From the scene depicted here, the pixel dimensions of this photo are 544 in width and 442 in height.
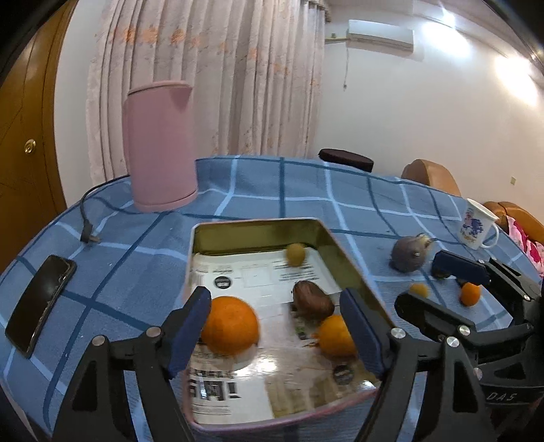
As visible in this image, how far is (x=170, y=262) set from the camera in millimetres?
222

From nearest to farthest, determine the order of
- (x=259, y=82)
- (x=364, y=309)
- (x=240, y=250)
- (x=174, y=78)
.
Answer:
(x=364, y=309)
(x=240, y=250)
(x=174, y=78)
(x=259, y=82)

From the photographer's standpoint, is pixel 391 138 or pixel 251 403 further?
pixel 391 138

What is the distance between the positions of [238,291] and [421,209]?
47.7 cm

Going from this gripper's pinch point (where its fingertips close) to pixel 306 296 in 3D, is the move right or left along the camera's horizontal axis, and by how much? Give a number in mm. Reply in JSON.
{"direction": "right", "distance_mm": 27}

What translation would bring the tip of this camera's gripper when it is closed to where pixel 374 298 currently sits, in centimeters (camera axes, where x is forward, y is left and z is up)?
(1.9, -8.1, -1.7)

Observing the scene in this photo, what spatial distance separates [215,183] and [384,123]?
2.46m

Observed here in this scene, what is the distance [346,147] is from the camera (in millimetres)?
2383

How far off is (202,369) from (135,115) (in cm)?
35.4

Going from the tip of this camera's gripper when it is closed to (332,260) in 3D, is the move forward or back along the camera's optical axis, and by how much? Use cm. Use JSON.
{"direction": "forward", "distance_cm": 9.2}

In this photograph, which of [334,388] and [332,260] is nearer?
[334,388]

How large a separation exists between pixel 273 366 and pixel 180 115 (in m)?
0.36

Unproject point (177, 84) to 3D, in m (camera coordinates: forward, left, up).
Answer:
(0.241, 0.153, 0.236)

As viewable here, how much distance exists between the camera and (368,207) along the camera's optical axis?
1.343 ft

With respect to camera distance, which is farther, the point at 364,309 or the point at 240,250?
the point at 240,250

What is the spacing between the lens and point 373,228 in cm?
33.8

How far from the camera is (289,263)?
0.24 m

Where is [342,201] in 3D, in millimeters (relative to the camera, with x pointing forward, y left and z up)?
(411, -142, 67)

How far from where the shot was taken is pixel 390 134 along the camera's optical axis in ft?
6.65

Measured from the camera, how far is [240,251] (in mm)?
253

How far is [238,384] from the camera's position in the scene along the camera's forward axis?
0.398 ft

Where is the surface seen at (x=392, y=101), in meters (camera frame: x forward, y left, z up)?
(1.805, -1.399, 1.565)

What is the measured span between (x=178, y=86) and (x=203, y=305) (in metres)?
0.33

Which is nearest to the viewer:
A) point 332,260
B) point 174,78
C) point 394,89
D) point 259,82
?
point 332,260

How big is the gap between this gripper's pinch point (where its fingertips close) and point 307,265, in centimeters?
12.1

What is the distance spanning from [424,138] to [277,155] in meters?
1.79

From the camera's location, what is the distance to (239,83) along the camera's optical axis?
1140 millimetres
